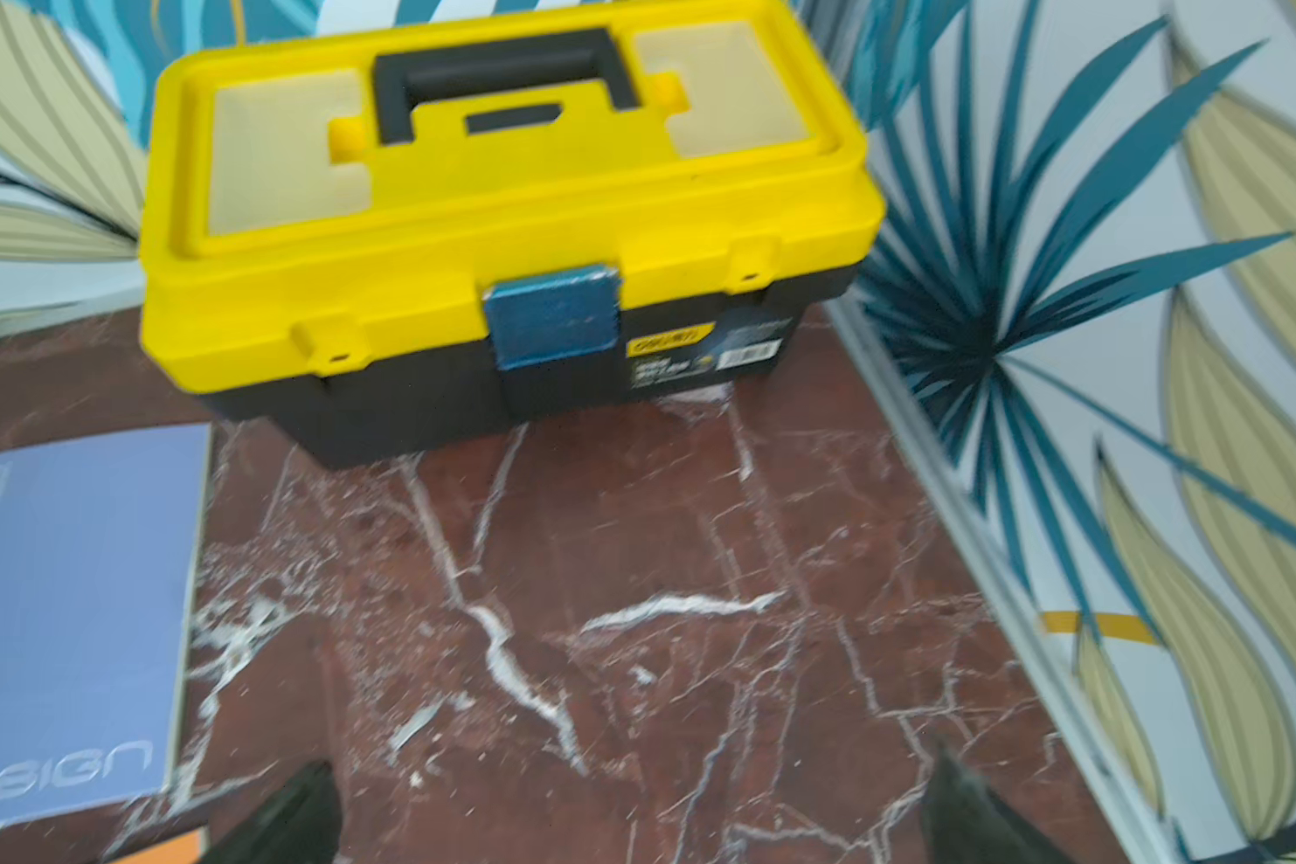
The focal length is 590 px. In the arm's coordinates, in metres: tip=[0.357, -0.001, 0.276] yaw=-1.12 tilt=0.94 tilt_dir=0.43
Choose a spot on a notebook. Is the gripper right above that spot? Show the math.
Notebook: pixel (38, 703)
Where the gripper would land: (616, 785)
Offset right in the image ≈ -0.329 m
Offset up in the image ≈ 0.036 m
Image right, in the arm's axes = (cos(yaw), sin(yaw)) = (cos(-1.12), sin(-1.12)) = (0.436, -0.900)
Image up, in the arm's axes = (-sin(yaw), cos(yaw)) = (0.900, 0.436)
Move = offset right * image right + offset up * image up = -0.329 * (0.436, -0.900) + 0.036 * (0.900, 0.436) = (-0.111, 0.312) m
Goal = tip + move = (0.357, -0.001) + (-0.111, 0.312) = (0.246, 0.311) m
Distance to move = sqrt((-0.111)^2 + 0.312^2) = 0.331 m
Lined up (within 0.02 m)? 0.331 >= 0.02, so no
